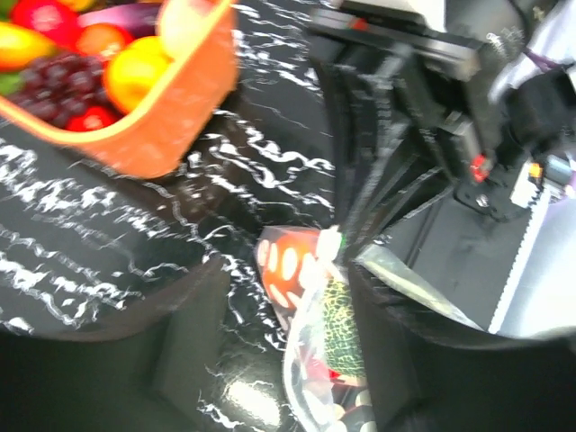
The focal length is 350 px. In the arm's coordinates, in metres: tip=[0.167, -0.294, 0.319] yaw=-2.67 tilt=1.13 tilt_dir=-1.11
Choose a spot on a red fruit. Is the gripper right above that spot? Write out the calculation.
Red fruit: pixel (96, 117)
Spot straight below the gripper: (281, 297)
Offset right in the picture ≈ -0.224 m
Offset up in the picture ≈ 0.202 m
Picture right, in the arm's axes = (cos(yaw), sin(yaw)) = (cos(-2.67), sin(-2.67)) = (-0.891, -0.454)
Picture up, in the arm's axes = (-sin(yaw), cos(yaw)) = (0.454, -0.891)
Move = offset right × picture right + offset up × picture up = -0.224 × (-0.891, -0.454) + 0.202 × (0.454, -0.891) = (0.291, -0.078) m
Target = tip + move = (0.167, -0.294) + (0.291, -0.078) = (0.458, -0.372) m
Distance to move = √(0.291² + (-0.078)²) = 0.301 m
Lined up (within 0.02 m)? 0.301 ≥ 0.02, so no
